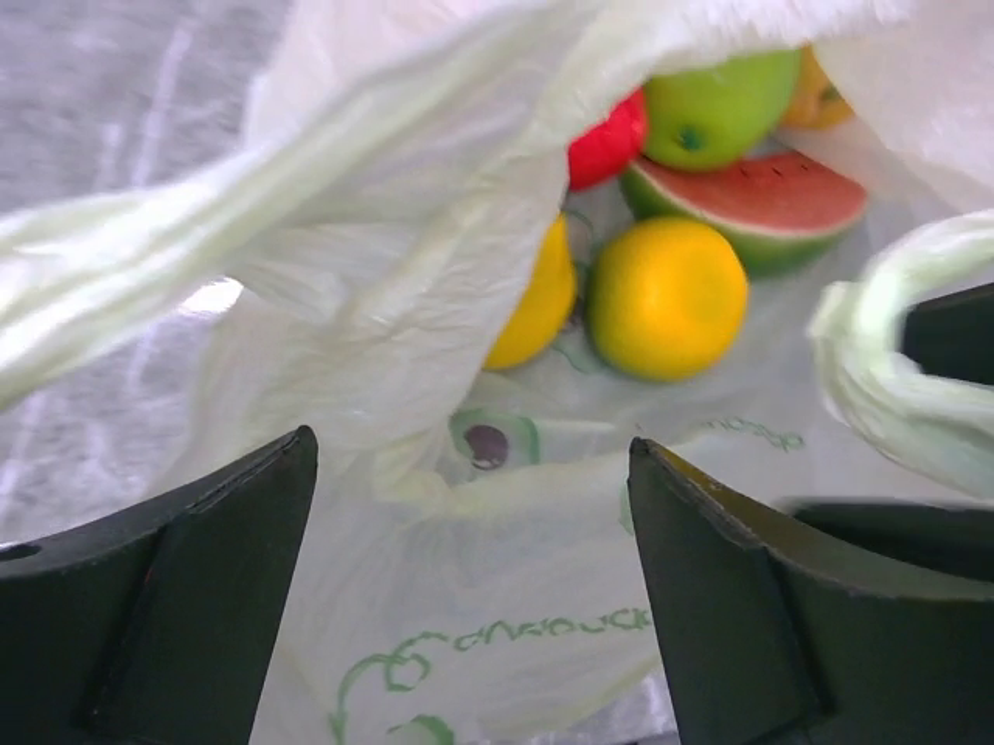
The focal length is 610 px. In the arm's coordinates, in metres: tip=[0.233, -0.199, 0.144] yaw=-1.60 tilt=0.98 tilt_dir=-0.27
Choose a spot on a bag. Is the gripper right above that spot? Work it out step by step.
Bag: at (468, 606)
Where the gripper would land: (382, 429)
Error right in the picture ≈ 0.042 m
Error up in the picture ≈ -0.083 m
Picture right, in the arm's axes = (cos(yaw), sin(yaw)) = (cos(-1.60), sin(-1.60)) = (-0.029, -1.000)
Picture up, in the arm's axes = (-sin(yaw), cos(yaw)) = (1.000, -0.029)
Move = error right × picture right + error up × picture up = 0.042 × (-0.029, -1.000) + (-0.083) × (1.000, -0.029) = (-0.084, -0.040) m
Target = tip + move = (0.233, -0.199) + (-0.084, -0.040) = (0.149, -0.239) m
Length of the move = √((-0.084)² + (-0.040)²) = 0.093 m
Lined up (within 0.02 m)? 0.093 ≥ 0.02, so no
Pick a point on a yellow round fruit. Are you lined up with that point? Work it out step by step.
Yellow round fruit: at (668, 294)
Where the gripper would land: (382, 429)
Error right in the picture ≈ 0.107 m
Error up in the picture ≈ 0.058 m
Picture right, in the arm's axes = (cos(yaw), sin(yaw)) = (cos(-1.60), sin(-1.60)) = (-0.029, -1.000)
Picture up, in the arm's axes = (-sin(yaw), cos(yaw)) = (1.000, -0.029)
Move = error right × picture right + error up × picture up = 0.107 × (-0.029, -1.000) + 0.058 × (1.000, -0.029) = (0.055, -0.109) m
Target = tip + move = (0.233, -0.199) + (0.055, -0.109) = (0.288, -0.308) m
Length of the move = √(0.055² + (-0.109)²) = 0.122 m
Lined up (within 0.02 m)? 0.122 ≥ 0.02, so no
